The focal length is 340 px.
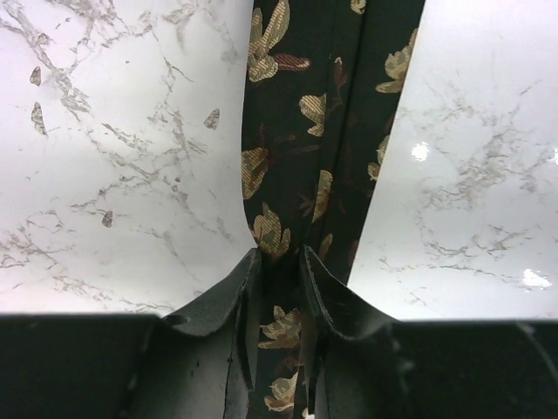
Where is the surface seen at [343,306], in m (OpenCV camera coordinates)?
(0.014, 0.023, 0.083)

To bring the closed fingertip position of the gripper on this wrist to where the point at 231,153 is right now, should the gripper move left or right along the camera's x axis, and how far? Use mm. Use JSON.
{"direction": "left", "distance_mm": 26}

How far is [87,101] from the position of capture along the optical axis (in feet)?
0.57

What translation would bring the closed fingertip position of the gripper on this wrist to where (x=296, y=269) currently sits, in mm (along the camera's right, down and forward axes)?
(8, 10, 19)

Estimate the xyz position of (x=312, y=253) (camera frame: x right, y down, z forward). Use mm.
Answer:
(11, 17, 133)

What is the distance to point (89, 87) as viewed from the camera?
17.0cm

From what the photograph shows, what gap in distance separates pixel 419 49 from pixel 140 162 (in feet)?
0.50

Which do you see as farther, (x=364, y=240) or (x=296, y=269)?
(x=364, y=240)

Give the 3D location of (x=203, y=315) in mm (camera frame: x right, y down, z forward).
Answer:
(-18, 24, 77)

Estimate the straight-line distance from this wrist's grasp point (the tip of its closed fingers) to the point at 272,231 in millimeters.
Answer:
14

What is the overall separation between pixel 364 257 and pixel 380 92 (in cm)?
9.1

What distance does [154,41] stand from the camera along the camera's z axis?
16.2 centimetres

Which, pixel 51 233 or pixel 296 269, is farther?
pixel 51 233

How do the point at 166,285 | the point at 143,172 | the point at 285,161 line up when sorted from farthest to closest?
the point at 166,285 > the point at 143,172 > the point at 285,161

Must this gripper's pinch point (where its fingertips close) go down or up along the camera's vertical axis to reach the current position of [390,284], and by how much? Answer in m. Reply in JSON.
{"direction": "down", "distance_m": 0.025}

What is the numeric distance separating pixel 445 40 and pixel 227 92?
106mm

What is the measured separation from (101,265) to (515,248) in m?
0.24

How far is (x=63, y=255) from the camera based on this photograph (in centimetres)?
20.5

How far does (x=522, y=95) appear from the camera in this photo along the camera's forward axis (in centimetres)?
16.4

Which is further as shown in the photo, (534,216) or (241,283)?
(534,216)

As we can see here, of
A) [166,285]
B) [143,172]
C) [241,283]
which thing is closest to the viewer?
[241,283]

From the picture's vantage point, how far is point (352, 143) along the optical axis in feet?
0.55

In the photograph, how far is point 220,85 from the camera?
168 millimetres

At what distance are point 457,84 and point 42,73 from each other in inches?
8.05

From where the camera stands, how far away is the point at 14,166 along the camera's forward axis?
18.6 cm

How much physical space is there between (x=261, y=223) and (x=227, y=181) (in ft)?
0.13

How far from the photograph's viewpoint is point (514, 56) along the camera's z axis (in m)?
0.16
